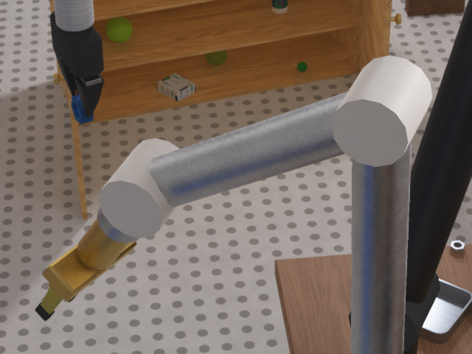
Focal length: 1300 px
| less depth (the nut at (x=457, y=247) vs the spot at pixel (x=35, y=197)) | The nut at (x=457, y=247). |
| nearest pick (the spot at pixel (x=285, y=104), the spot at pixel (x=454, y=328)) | The spot at pixel (x=454, y=328). |
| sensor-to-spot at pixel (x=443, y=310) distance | 181 centimeters. |
